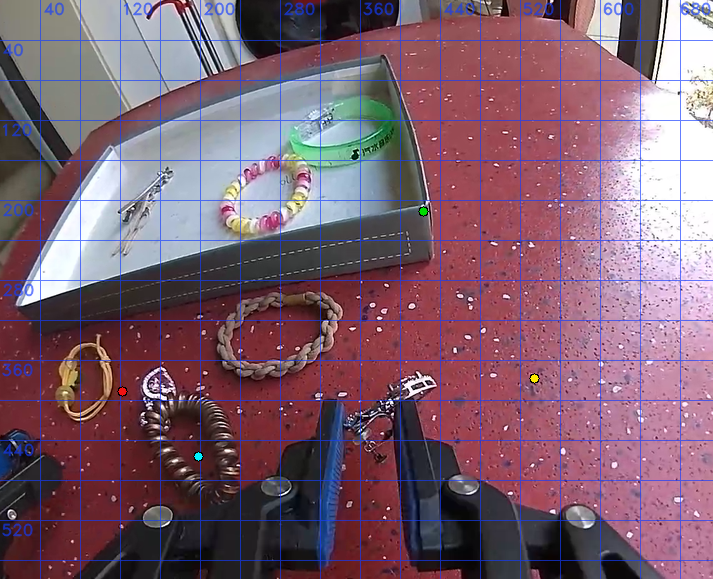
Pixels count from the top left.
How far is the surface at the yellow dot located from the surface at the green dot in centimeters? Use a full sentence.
A string stretched from the surface at the yellow dot to the surface at the green dot would measure 8.4cm.
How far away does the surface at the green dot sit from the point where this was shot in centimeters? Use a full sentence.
From where the picture was taken, the surface at the green dot is about 16.3cm away.
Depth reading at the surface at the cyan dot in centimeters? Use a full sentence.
The distance between the camera and the surface at the cyan dot comes out to 15.5cm.
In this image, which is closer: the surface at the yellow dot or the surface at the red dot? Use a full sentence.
Between the surface at the yellow dot and the surface at the red dot, the one closer to the camera is the surface at the yellow dot.
